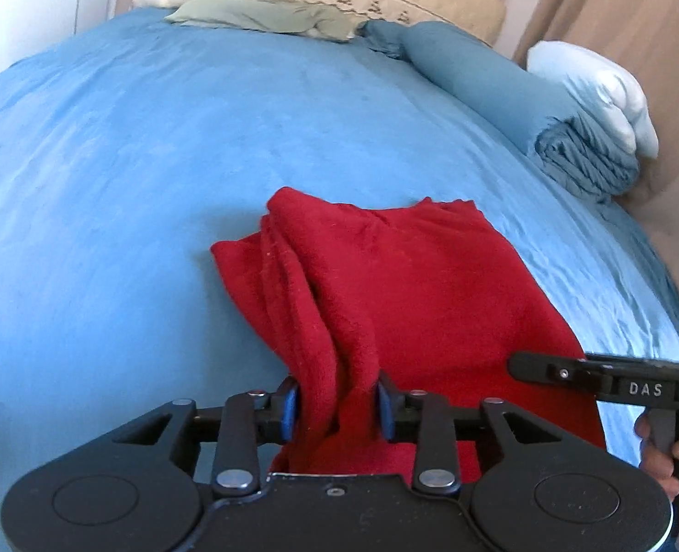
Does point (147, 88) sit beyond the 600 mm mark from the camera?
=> no
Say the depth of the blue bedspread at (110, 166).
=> 226 mm
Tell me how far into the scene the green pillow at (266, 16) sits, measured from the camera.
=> 901 mm
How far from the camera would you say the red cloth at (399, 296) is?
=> 195 mm
